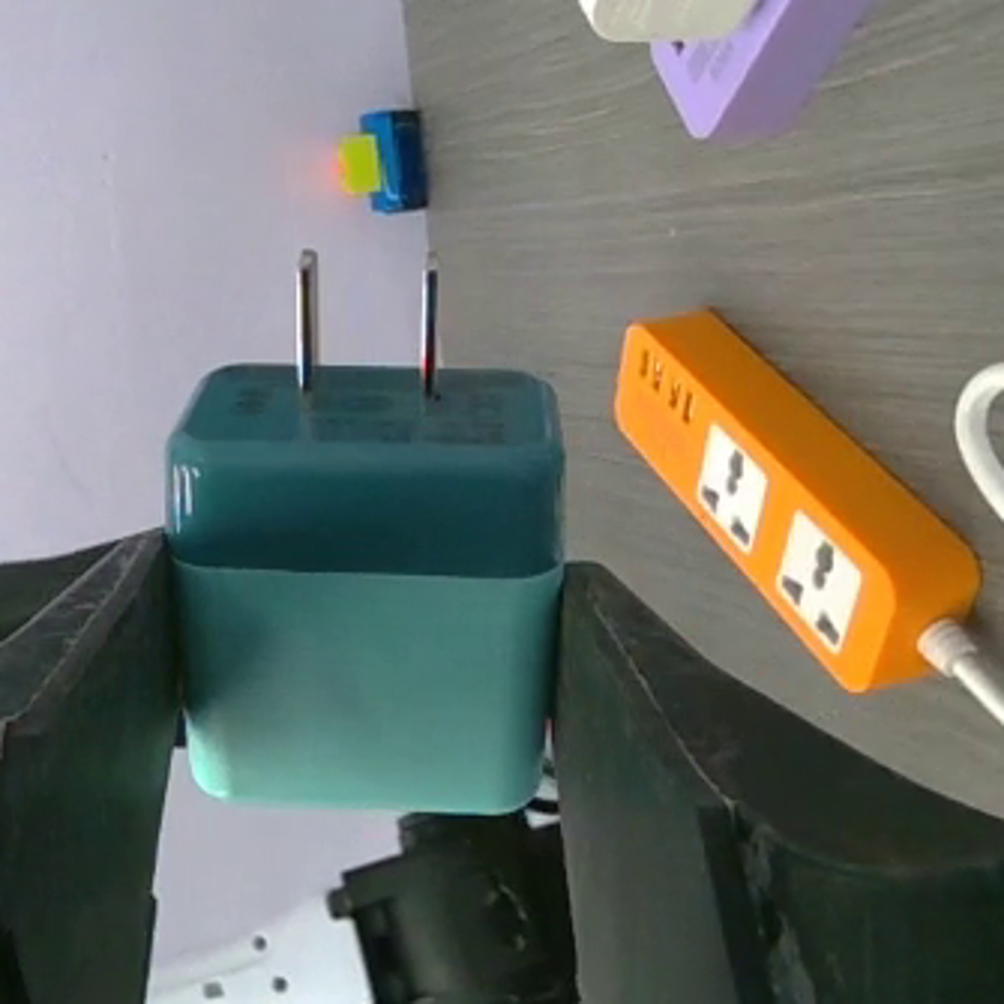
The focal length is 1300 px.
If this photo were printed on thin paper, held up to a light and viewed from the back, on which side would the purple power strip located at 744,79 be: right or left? left
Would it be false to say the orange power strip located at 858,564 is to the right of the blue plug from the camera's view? no
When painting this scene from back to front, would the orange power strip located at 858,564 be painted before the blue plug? yes
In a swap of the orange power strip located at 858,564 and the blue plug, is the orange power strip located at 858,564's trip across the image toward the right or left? left
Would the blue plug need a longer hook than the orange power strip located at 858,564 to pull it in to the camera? no
